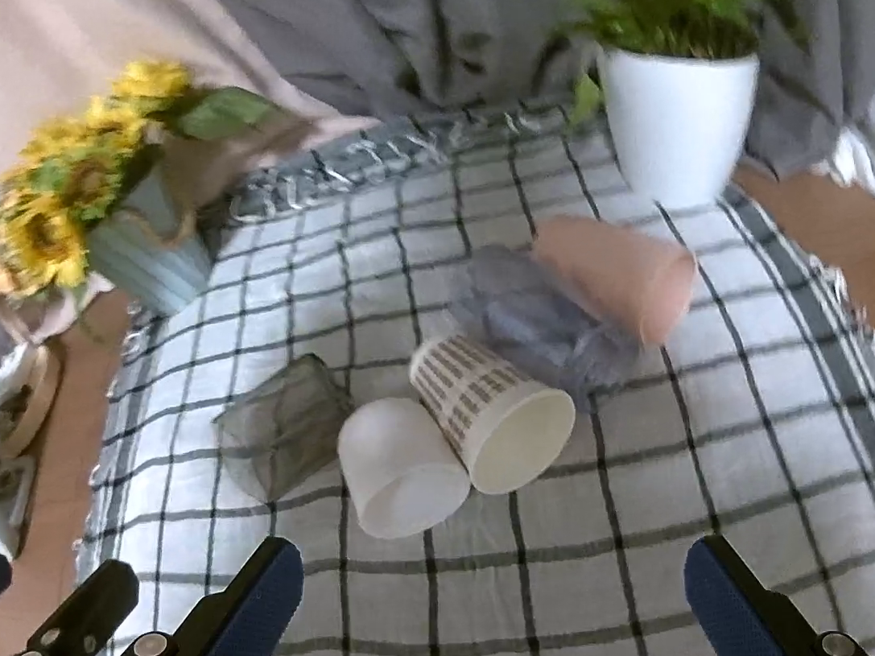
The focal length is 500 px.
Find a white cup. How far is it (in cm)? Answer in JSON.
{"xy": [398, 469], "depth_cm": 25.2}
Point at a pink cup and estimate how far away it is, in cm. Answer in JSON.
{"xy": [623, 274], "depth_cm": 29.5}
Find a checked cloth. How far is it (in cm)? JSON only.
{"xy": [567, 590], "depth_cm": 26.5}
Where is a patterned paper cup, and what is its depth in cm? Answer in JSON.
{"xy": [494, 403], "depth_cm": 26.0}
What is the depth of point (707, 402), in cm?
30.6
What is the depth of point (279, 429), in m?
0.354
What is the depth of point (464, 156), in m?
0.500
